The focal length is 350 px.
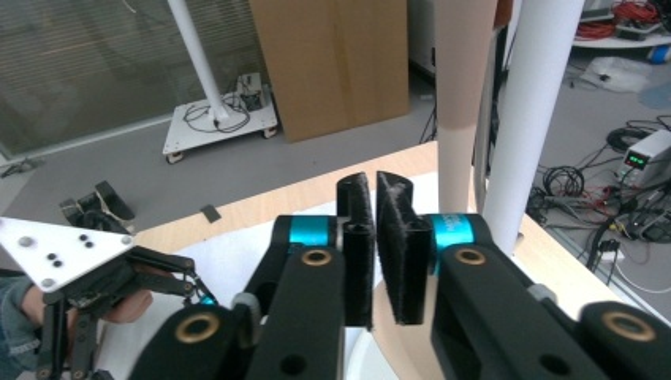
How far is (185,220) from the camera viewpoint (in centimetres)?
59.5

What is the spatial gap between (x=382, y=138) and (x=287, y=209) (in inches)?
52.85

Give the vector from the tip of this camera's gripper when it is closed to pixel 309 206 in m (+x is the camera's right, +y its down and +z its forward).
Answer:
(-0.052, 0.023, 0.454)

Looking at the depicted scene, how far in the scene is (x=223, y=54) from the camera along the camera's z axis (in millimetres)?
2235

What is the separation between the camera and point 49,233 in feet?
0.802

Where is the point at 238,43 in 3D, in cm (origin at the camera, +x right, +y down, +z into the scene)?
(-63.2, -93.9, 221.7)

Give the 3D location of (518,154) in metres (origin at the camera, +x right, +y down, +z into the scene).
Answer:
(0.078, -0.015, 0.146)

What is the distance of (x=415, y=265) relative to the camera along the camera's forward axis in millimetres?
78

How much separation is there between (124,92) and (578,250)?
2646mm

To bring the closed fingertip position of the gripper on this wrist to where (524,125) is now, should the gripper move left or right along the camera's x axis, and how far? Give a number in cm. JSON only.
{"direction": "right", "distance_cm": 6.7}

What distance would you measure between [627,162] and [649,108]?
0.710 metres

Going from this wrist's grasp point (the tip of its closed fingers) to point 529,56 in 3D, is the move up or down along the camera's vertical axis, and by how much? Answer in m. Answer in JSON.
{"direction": "up", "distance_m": 0.055}

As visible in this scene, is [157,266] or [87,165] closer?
[157,266]

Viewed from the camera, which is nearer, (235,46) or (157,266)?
(157,266)

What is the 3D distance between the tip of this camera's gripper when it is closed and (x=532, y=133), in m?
0.081

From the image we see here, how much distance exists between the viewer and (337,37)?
5.482ft

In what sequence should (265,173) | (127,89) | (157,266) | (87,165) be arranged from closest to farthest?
(157,266)
(265,173)
(87,165)
(127,89)

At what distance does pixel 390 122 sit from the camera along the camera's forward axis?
1954 mm

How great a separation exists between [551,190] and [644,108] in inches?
35.64

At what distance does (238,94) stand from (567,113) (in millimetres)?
1915

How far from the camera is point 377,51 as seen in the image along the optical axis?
175.4 cm

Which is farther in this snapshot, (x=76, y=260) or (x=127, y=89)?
(x=127, y=89)

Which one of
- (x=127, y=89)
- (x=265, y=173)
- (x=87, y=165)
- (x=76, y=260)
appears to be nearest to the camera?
(x=76, y=260)

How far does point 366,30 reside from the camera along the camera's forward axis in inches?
66.22

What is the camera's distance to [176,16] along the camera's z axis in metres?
1.785

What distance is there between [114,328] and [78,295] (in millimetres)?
192

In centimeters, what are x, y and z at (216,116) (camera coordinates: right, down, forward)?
(-73.7, -44.5, 211.0)
